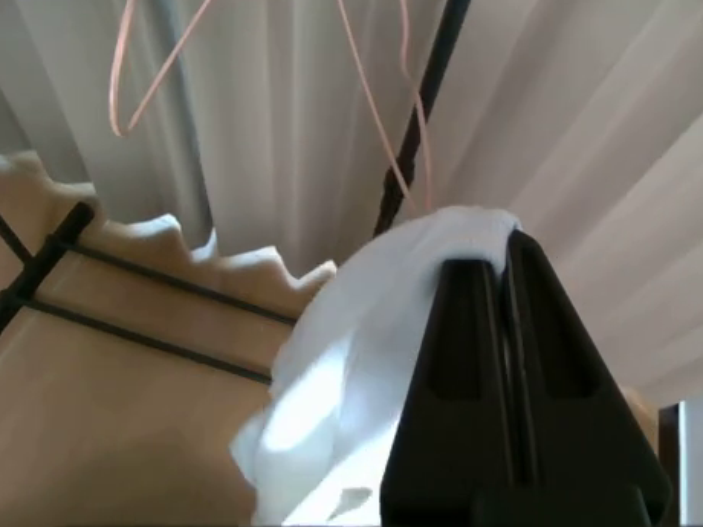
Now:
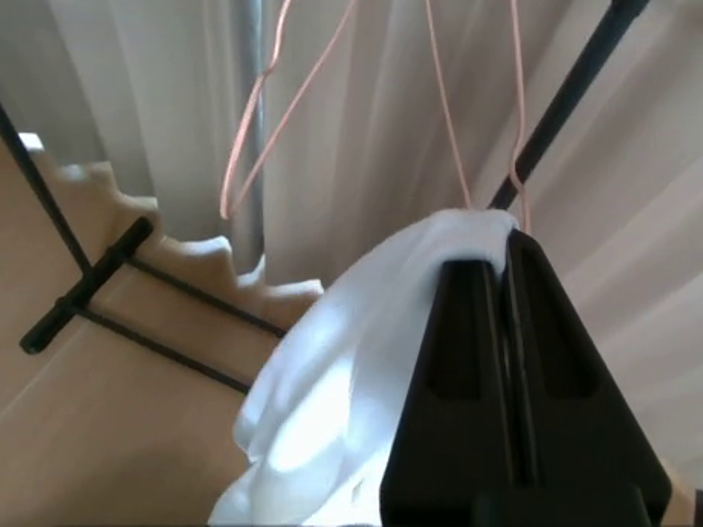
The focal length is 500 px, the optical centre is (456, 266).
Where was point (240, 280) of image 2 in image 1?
[194, 255]
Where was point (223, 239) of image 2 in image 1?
[170, 217]
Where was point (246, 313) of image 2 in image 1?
[204, 289]
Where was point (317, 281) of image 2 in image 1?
[272, 249]
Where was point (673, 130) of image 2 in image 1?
[585, 49]
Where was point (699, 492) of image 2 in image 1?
[661, 411]
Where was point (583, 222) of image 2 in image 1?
[516, 155]
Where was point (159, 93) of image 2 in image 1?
[74, 65]
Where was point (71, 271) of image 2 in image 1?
[12, 264]
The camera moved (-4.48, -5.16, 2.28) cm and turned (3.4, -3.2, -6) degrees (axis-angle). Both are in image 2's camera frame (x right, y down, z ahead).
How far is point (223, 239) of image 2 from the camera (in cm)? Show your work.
Same point in image 1: (170, 217)
Lens distortion: small
With the camera's turn undone = (170, 217) rotated by (-3.4, 3.2, 6) degrees = (212, 221)
Parallax in y = 221 - 239 = -18 px
Pixels from centre = 221 - 266 = -45 px
Depth = (focal length · move down - pixels from centre · move ahead) / parallax = (500 · (-5.16) - (-45) · 2.28) / (-18) = (-2580 - (-102.6)) / (-18) = -2477.4 / (-18) = 137.6 cm
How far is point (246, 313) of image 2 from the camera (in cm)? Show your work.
Same point in image 1: (204, 289)
Lens distortion: small
With the camera's turn undone = (204, 289) rotated by (-3.4, 3.2, 6) degrees = (235, 293)
Parallax in y = 293 - 313 = -20 px
Pixels from centre = 293 - 266 = 27 px
Depth = (focal length · move down - pixels from centre · move ahead) / parallax = (500 · (-5.16) - 27 · 2.28) / (-20) = (-2580 - 61.56) / (-20) = -2641.56 / (-20) = 132.1 cm
